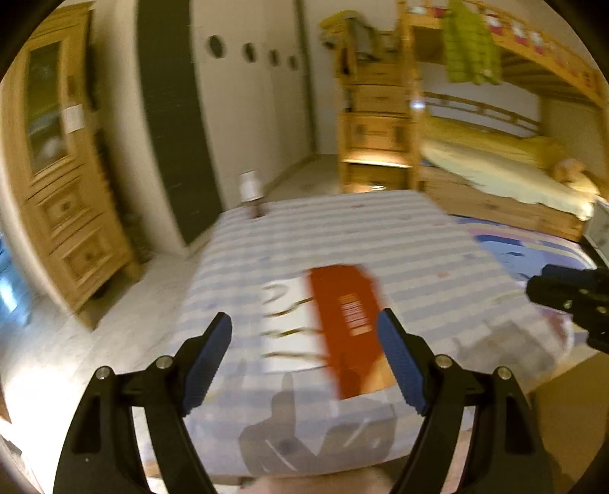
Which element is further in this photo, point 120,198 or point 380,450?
point 120,198

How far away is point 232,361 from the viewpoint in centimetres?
19.4

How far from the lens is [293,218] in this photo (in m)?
0.413

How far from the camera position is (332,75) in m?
2.030

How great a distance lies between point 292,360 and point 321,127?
109.92 inches

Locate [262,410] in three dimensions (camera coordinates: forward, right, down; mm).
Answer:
(154, -33, 121)

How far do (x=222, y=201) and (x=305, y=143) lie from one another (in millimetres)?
1362

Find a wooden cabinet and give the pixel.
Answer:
[64,212]

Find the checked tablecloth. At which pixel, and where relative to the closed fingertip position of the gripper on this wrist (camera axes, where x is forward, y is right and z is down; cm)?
(342, 236), offset (21.8, 5.9, -6.7)

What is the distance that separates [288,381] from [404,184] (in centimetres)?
146.2

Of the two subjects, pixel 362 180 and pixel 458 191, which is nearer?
pixel 458 191

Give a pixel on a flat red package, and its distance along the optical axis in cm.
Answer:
(346, 315), 22.6 cm

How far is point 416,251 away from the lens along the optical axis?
0.300 meters

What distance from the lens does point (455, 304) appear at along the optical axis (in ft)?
0.706

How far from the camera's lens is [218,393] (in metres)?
0.168

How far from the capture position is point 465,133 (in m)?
1.580

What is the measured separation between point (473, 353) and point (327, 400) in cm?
14.2

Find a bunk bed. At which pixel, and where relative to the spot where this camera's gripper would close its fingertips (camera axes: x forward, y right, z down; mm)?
(495,175), offset (810, 1087, -501)

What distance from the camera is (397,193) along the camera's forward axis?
47.2cm

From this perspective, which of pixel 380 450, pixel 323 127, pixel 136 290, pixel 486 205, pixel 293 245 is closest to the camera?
pixel 380 450

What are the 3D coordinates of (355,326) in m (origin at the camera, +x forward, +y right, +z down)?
(0.214, 0.049, 0.066)
